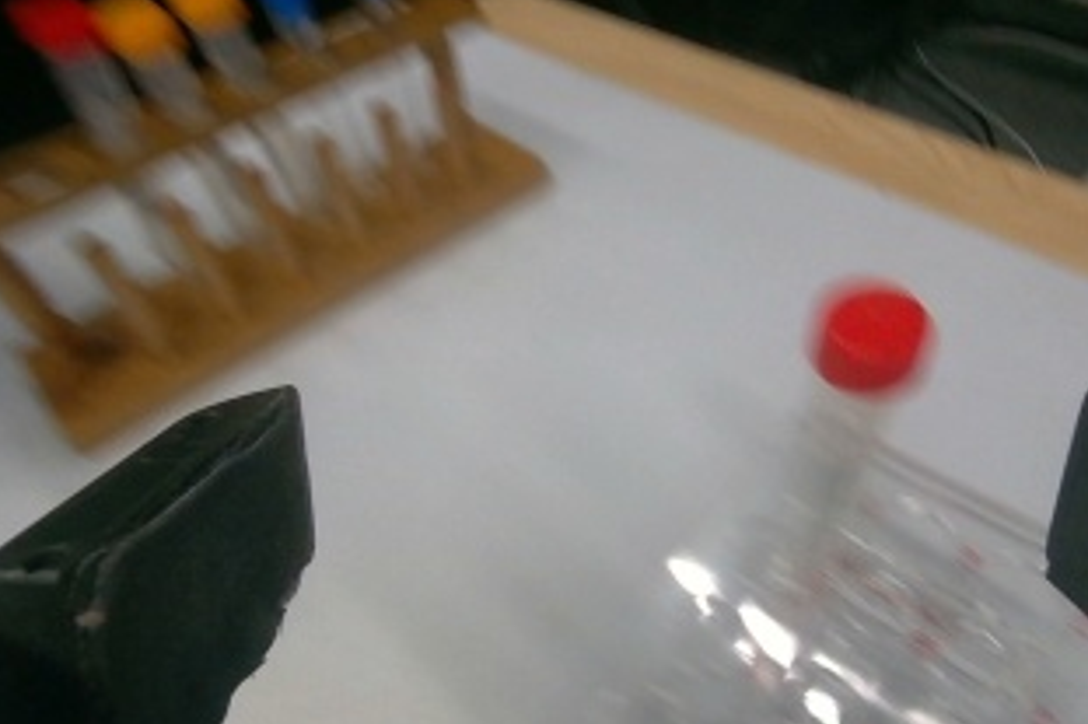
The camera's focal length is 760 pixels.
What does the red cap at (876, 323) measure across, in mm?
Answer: 18 mm.
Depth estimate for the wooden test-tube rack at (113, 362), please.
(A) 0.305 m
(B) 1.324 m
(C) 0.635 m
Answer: A
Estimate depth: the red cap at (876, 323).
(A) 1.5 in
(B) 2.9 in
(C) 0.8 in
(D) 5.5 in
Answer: D
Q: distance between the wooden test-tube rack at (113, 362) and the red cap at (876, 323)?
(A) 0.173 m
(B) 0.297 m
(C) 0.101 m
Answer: B
